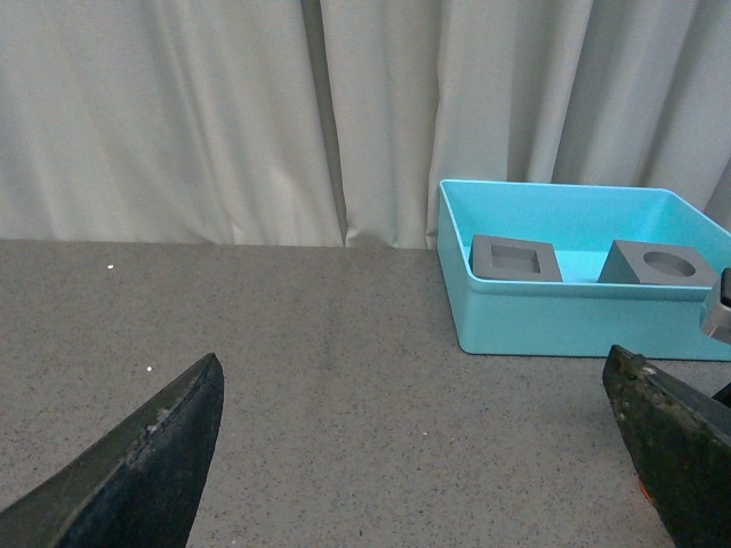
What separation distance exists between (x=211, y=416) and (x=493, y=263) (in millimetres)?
447

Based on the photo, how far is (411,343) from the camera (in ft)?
1.636

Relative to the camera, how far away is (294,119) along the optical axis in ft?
1.821

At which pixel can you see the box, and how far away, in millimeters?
[547, 321], 449 millimeters

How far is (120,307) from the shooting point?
535mm

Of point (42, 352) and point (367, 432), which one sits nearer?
point (367, 432)

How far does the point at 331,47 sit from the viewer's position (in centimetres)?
49.8

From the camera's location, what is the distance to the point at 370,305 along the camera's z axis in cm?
55.5

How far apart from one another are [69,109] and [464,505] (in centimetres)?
61.8

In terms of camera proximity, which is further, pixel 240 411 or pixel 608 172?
pixel 608 172

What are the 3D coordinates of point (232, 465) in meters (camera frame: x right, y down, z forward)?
(-0.108, 0.150, 0.369)

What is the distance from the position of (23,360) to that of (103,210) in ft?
0.824

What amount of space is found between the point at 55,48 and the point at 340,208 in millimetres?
379

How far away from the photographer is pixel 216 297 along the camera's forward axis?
55.9cm

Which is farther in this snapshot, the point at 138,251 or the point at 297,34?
the point at 138,251

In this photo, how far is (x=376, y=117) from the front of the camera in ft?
1.784

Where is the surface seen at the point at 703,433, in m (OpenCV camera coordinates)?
(0.055, 0.025, 0.074)

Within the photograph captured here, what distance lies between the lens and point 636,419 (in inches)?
3.49
